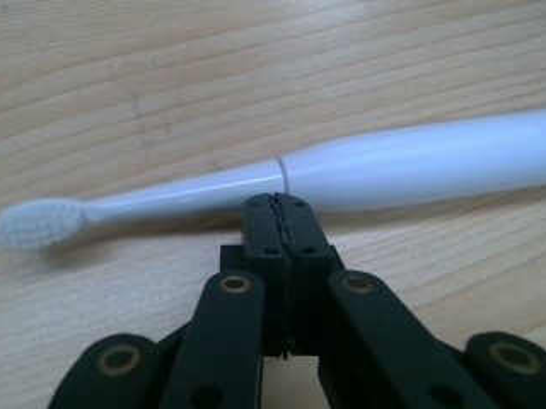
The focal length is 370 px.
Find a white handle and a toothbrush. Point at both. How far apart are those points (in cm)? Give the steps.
White handle: pixel (490, 154), depth ≈ 11.3 cm
Toothbrush: pixel (451, 159), depth ≈ 11.3 cm
Offset across the image ≈ 1.3 cm
Depth offset = 11.3 − 11.3 = 0.0 cm
Distance = √(offset across the image² + depth offset²) = √(1.3² + 0.0²) = 1.3 cm
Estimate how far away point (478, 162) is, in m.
0.114
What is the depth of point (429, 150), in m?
0.113
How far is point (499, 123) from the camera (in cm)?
11.8
